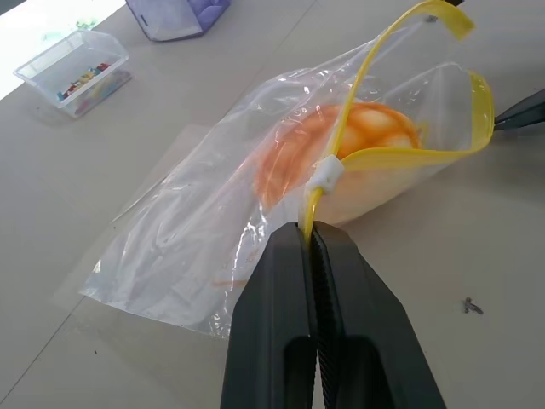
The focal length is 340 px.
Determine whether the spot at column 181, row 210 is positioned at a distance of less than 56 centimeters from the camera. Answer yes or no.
yes
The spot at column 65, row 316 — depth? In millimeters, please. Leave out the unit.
209
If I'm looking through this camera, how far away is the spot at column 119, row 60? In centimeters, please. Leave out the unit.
38.5
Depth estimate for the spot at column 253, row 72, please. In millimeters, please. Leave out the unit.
322
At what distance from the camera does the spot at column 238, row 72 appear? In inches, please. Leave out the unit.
13.1
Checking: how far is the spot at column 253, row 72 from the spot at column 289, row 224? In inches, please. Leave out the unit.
10.6
